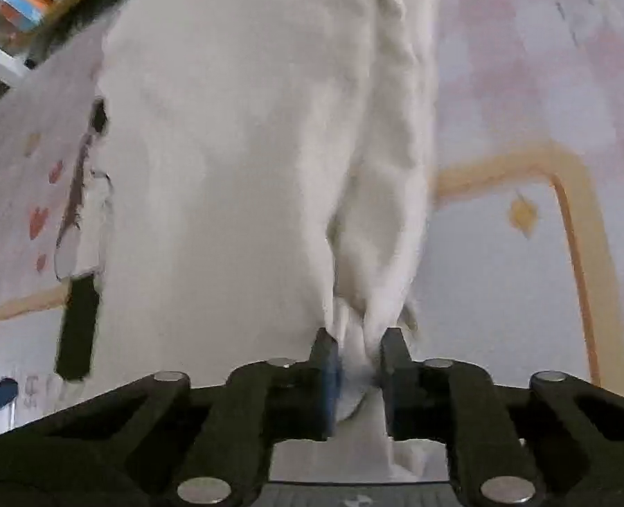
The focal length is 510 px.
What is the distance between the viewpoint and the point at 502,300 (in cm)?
17.4

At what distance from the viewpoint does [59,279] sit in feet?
1.15

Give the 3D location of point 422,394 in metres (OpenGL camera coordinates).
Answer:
(0.020, -0.027, -0.094)

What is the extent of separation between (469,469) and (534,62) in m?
0.19

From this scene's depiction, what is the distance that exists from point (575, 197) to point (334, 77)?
4.31 inches

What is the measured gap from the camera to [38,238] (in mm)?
395

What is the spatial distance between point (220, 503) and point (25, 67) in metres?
0.74

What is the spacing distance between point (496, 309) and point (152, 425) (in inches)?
5.29

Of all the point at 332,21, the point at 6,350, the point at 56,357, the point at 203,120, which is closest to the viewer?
the point at 332,21

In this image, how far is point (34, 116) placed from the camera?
0.51 metres

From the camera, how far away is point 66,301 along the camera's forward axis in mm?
332

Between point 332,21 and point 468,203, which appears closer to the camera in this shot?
point 468,203

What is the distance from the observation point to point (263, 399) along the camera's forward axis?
84 mm

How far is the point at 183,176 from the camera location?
247 millimetres

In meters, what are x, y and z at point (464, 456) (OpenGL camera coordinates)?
(0.020, -0.028, -0.064)

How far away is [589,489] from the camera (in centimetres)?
5.4

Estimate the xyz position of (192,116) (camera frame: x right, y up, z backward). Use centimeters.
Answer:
(-6.2, 7.0, -25.8)

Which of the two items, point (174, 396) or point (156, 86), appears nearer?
point (174, 396)

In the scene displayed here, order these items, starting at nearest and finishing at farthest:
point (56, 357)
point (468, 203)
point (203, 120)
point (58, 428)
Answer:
point (58, 428) → point (468, 203) → point (203, 120) → point (56, 357)

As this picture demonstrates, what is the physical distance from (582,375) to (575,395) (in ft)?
0.29

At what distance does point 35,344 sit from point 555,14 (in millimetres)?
388

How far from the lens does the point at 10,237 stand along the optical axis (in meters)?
0.44

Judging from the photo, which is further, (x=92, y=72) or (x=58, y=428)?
(x=92, y=72)
